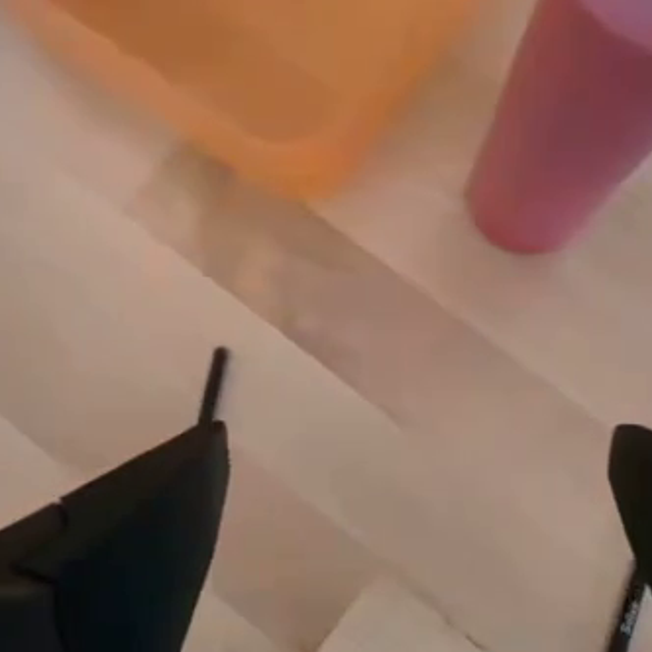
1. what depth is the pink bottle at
13.8cm
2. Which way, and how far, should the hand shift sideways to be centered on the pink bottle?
right 4.6cm
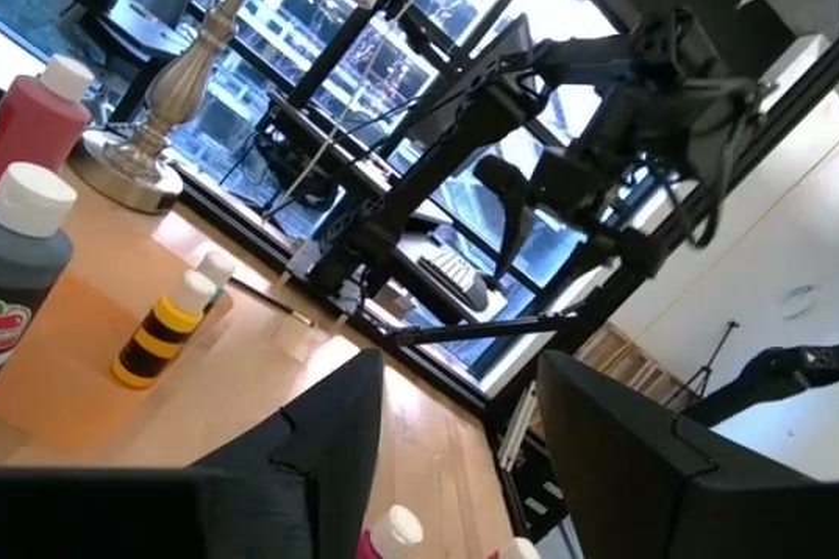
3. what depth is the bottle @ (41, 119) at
35.6cm
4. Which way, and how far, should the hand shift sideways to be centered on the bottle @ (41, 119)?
left 27.5cm
